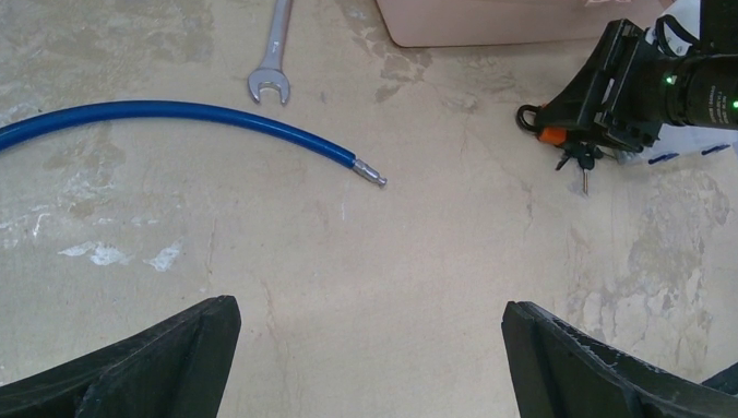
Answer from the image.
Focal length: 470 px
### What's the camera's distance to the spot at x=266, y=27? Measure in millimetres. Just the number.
430

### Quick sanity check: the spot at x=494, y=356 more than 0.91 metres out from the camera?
No.

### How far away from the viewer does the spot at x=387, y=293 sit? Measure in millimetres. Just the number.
390

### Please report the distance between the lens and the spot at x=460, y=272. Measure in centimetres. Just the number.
42.4

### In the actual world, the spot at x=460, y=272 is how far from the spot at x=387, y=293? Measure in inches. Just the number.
3.0

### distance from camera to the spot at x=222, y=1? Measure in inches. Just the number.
16.6

